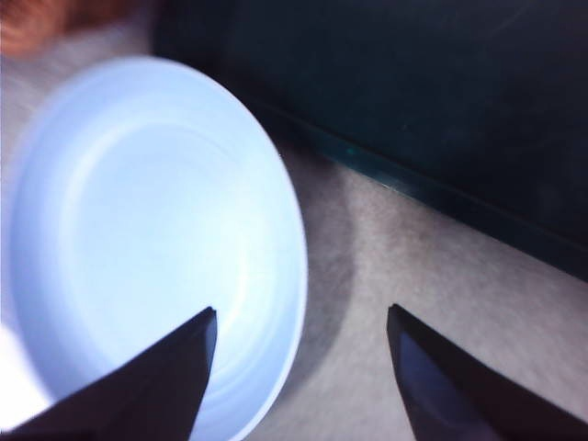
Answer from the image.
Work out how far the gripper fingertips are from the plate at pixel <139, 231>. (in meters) Approx. 0.147 m.
